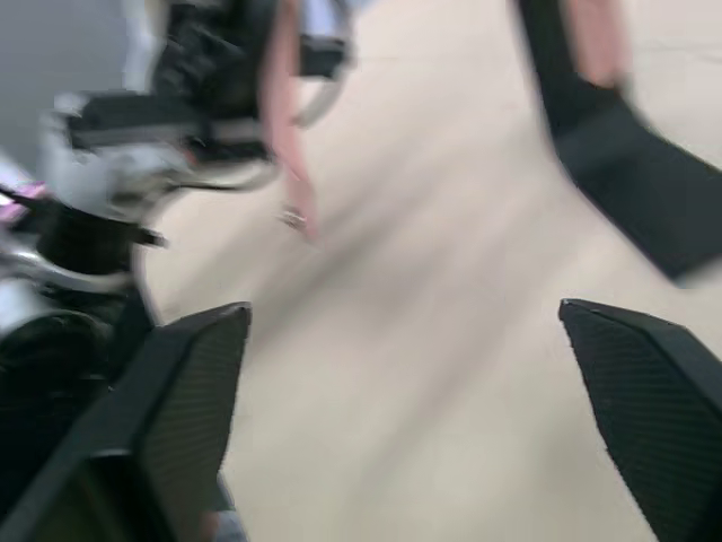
Operator: Where along the depth axis is the spot at 253,18, counting from the camera?
Robot: Estimated at 16.9 centimeters.
Operator: Give me the depth of the spot at 295,44.
Robot: Approximately 17.9 centimeters.
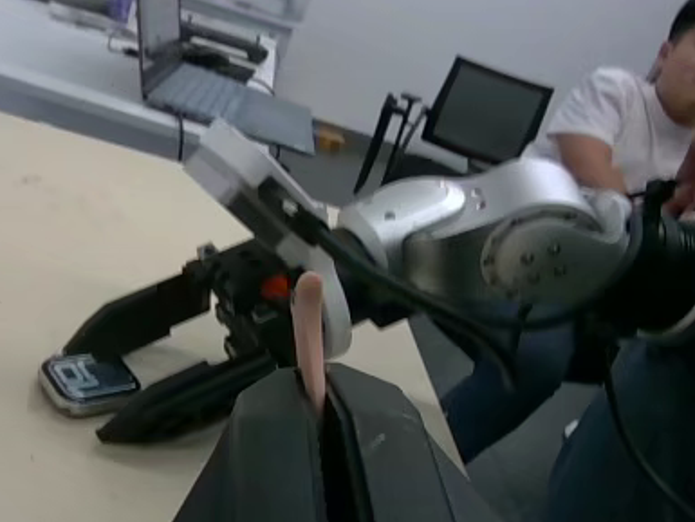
Operator: Where along the depth axis is the spot at 358,519, counting from the camera?
Robot: Estimated at 6.6 centimeters.
Operator: Give me the depth of the spot at 450,504.
Robot: Approximately 6.8 centimeters.
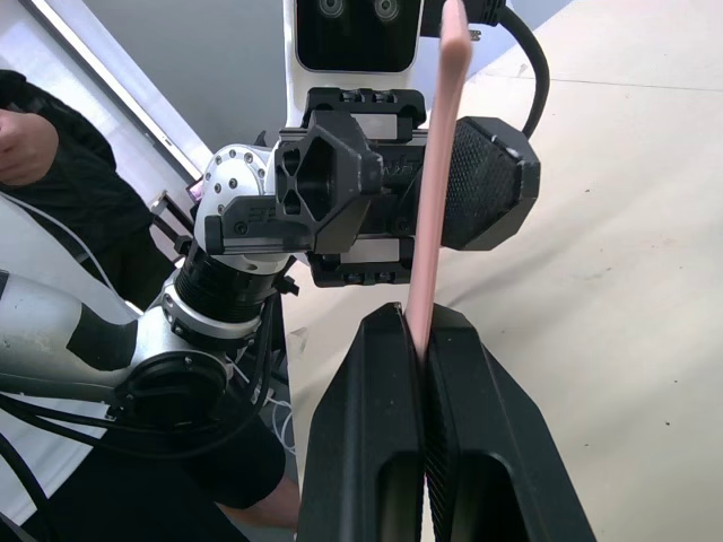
Operator: Where along the depth axis is the spot at 636,226, counting from the camera?
Robot: Estimated at 28.1 centimeters.
Operator: Give me the depth of the spot at 25,364.
Robot: Approximately 25.4 centimeters.
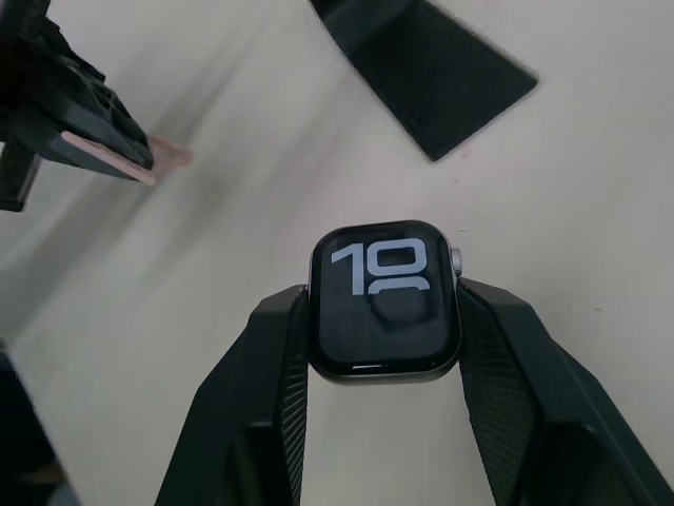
Operator: Where along the depth axis is the spot at 384,96, counting from the camera?
Robot: Estimated at 21.9 centimeters.
Operator: Give me the depth of the spot at 232,177.
Robot: Approximately 25.0 centimeters.
